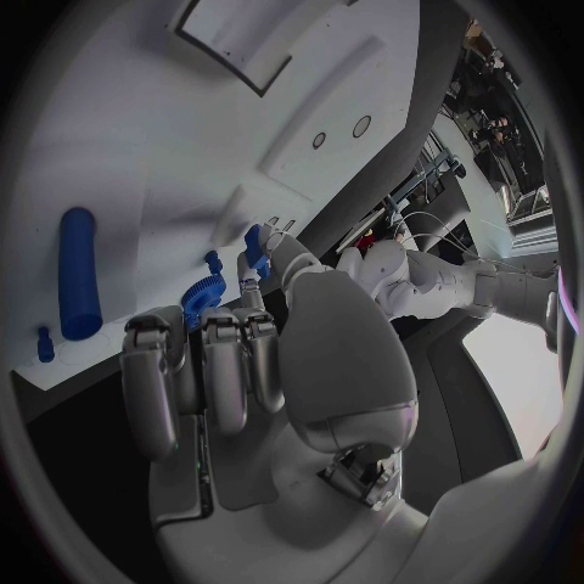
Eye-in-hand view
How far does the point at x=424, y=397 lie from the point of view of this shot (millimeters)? I'd say 1361 mm.
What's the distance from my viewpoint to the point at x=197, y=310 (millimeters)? Somewhere near 189 mm.
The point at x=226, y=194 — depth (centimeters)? Its depth is about 10.5 cm.
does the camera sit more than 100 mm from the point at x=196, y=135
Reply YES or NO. NO
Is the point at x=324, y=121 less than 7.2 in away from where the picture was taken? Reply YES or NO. YES
